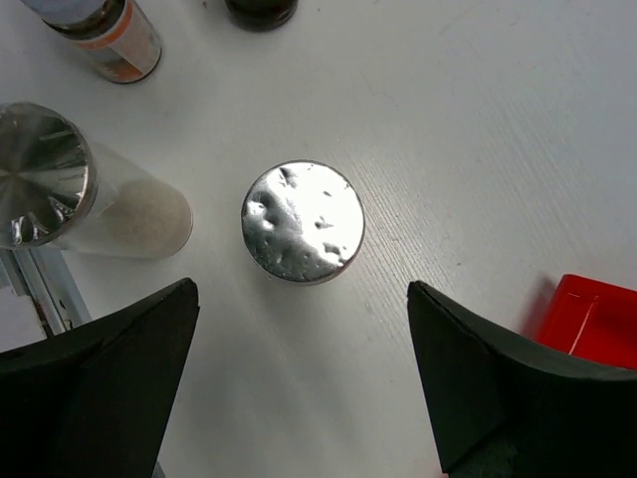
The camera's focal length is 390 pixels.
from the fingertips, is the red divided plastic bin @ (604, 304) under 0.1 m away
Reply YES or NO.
NO
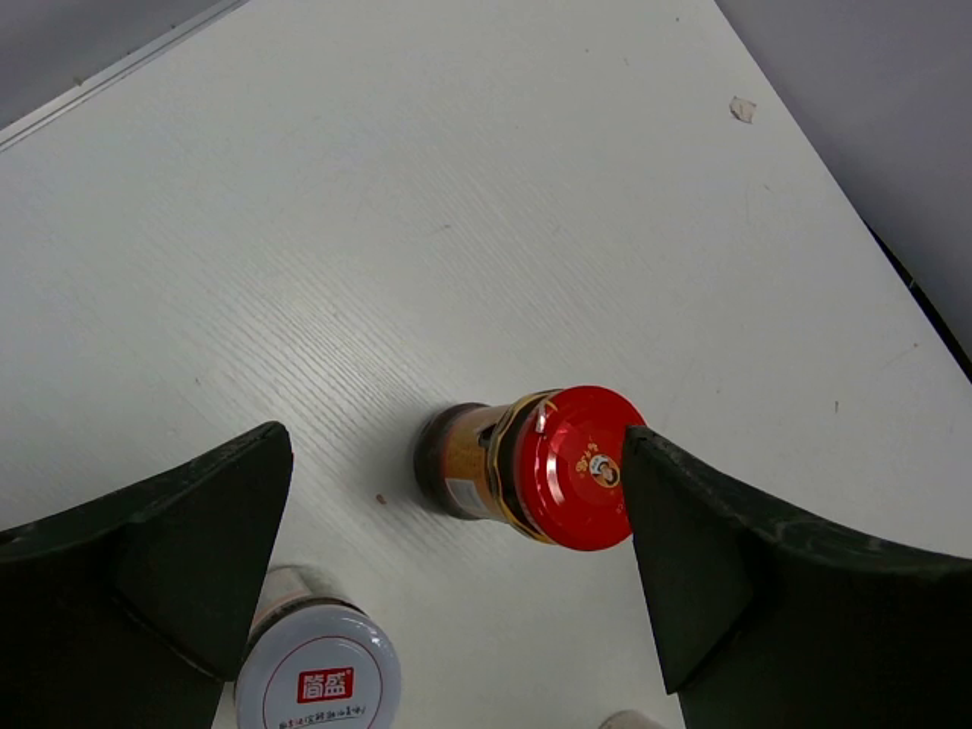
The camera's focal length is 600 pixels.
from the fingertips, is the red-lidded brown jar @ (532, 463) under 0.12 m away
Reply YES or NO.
YES
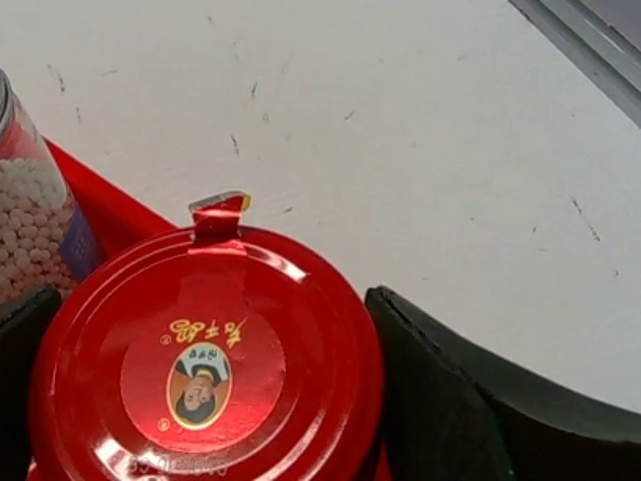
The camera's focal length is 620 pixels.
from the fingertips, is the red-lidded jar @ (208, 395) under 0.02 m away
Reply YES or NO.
NO
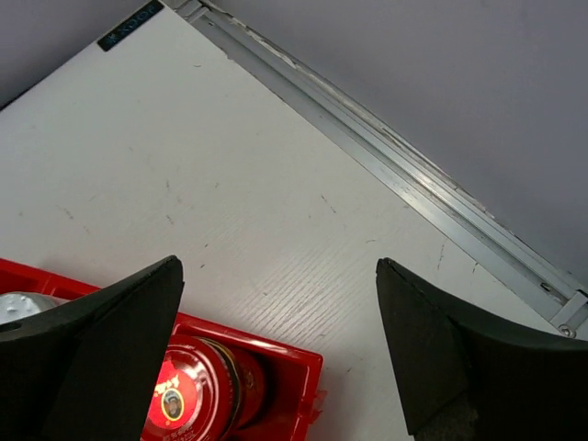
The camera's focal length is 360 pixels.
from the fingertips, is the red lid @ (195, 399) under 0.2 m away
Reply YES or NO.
YES
